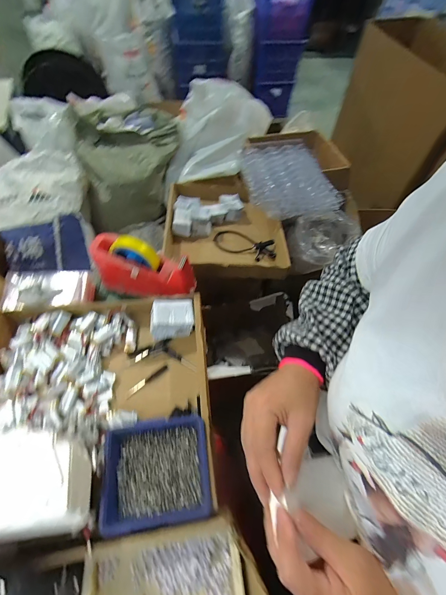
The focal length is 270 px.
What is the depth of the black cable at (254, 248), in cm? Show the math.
Endpoints: (212, 240), (276, 253)
Physical size ≈ 20.8 cm
Apparent size = √((276 − 212)² + (253 − 240)²) = 65 px
Depth = focal length × physical size / apparent size = 270 × 20.8 / 65 = 86.4 cm
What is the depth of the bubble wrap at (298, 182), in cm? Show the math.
Endpoints: (248, 193), (341, 193)
Physical size ≈ 31.8 cm
Apparent size = 341 − 248 = 93 px
Depth = focal length × physical size / apparent size = 270 × 31.8 / 93 = 92.3 cm
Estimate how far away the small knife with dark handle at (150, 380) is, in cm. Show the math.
Endpoints: (127, 394), (168, 366)
Physical size ≈ 8.9 cm
Apparent size = √((168 − 127)² + (394 − 366)²) = 50 px
Depth = focal length × physical size / apparent size = 270 × 8.9 / 50 = 48.1 cm
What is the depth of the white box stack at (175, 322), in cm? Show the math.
Endpoints: (150, 320), (194, 320)
Physical size ≈ 8.7 cm
Apparent size = 194 − 150 = 44 px
Depth = focal length × physical size / apparent size = 270 × 8.7 / 44 = 53.4 cm
